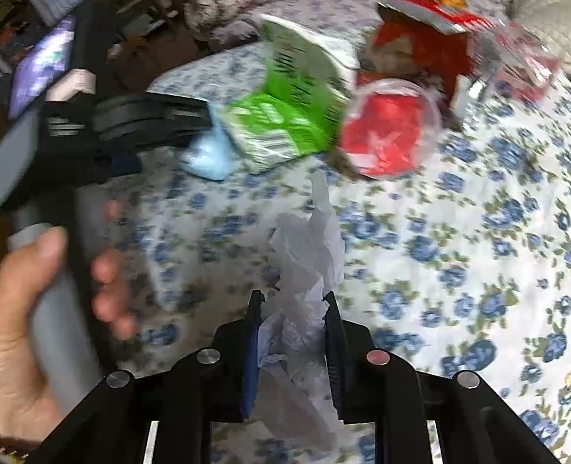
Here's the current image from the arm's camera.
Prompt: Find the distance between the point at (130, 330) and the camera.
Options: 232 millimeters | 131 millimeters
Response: 131 millimeters

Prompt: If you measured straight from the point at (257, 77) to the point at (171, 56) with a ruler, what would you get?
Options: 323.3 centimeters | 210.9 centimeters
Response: 210.9 centimeters

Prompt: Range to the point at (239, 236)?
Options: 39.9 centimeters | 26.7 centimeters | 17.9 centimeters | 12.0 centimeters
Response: 17.9 centimeters

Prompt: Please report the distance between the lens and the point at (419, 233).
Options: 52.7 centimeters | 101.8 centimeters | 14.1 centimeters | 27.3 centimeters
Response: 14.1 centimeters

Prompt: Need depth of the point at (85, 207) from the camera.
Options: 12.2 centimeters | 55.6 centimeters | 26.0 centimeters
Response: 12.2 centimeters

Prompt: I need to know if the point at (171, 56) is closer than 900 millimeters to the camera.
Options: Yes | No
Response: No

